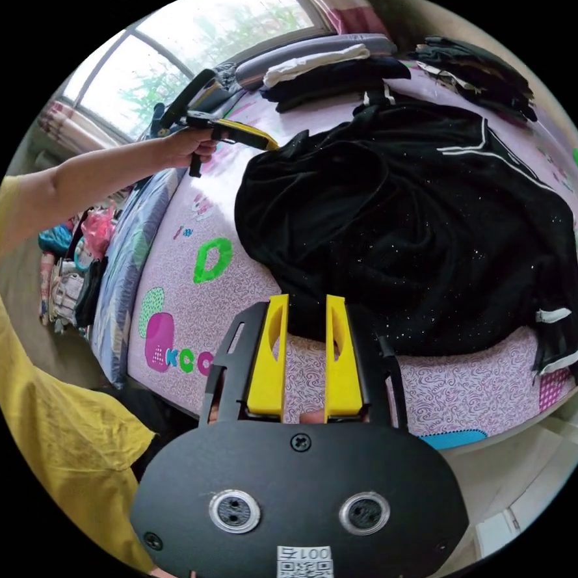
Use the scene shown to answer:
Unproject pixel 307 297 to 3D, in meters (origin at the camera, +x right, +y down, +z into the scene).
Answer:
(0.018, 0.008, 0.178)

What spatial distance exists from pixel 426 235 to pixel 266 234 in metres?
0.189

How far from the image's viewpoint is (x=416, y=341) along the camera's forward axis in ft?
0.423

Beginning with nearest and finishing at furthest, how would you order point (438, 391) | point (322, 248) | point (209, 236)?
point (438, 391) < point (322, 248) < point (209, 236)

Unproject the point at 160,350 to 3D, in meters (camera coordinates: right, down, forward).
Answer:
(-0.249, 0.113, 0.289)

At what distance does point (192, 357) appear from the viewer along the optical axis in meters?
0.242

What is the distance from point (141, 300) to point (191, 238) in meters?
0.227

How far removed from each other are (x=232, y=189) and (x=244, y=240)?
0.173m

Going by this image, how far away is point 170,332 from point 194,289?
0.094 metres

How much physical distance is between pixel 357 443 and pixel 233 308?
215 mm

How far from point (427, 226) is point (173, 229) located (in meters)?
0.517

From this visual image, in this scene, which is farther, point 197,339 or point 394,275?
point 197,339

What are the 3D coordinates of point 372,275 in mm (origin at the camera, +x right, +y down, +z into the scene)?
(77, -13, 158)

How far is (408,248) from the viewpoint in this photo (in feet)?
0.484

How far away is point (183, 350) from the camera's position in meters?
0.256

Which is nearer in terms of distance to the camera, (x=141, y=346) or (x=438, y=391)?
(x=438, y=391)

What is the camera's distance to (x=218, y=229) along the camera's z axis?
304 mm

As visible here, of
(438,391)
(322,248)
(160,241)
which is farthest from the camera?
(160,241)

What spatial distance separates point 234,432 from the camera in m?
0.044

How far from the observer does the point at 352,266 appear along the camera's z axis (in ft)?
0.558

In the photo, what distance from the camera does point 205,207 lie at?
14.19 inches

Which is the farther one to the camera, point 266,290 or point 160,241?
point 160,241

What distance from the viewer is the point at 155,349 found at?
297 mm
